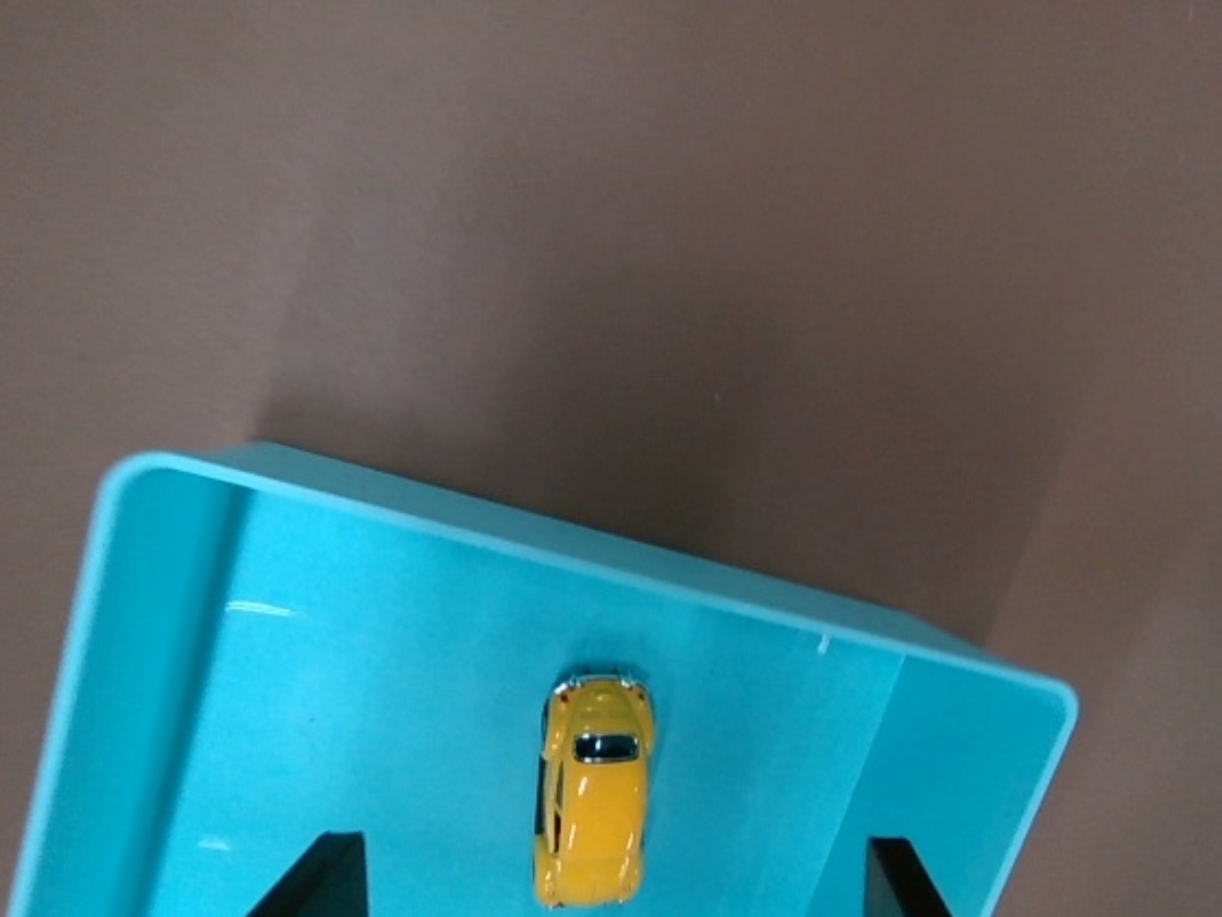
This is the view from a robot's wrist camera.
Since the cyan bin at [164, 632] won't move, the yellow beetle car must go to the left in the image to meet it.
Vertical direction of the cyan bin at [164, 632] from the yellow beetle car in the frame: up
